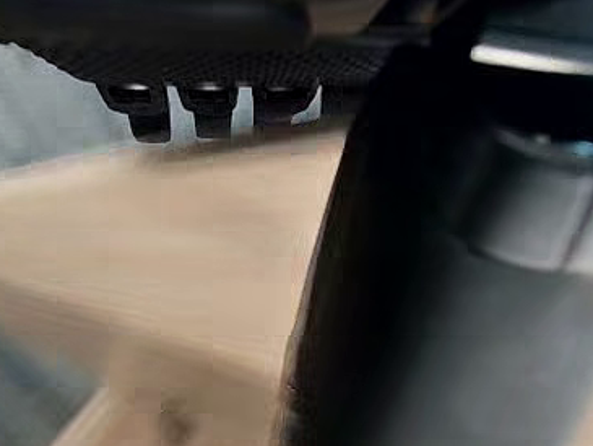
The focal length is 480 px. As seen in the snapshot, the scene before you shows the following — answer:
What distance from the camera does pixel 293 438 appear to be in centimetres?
7.1

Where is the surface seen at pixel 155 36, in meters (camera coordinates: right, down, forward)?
(-0.015, -0.020, 0.050)

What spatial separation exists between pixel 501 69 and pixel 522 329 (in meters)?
0.03

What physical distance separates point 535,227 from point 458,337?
0.01m

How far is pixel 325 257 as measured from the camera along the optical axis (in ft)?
0.21

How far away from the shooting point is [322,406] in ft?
0.21

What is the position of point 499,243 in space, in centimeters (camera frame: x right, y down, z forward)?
(2.0, 0.2, 5.2)

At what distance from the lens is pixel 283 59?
0.185ft

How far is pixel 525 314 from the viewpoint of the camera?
55 millimetres

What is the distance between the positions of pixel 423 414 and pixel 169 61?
5.2 centimetres

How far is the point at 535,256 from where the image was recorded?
0.172ft

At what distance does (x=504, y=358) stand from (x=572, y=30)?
0.03 meters

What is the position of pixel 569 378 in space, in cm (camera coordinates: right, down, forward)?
(3.0, 1.7, 5.8)

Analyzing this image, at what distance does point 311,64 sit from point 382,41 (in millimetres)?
11

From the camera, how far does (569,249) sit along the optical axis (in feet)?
0.17

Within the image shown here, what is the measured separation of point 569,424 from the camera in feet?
0.20

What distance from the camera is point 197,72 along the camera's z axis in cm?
6.4

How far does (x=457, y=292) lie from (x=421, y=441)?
2.0 centimetres
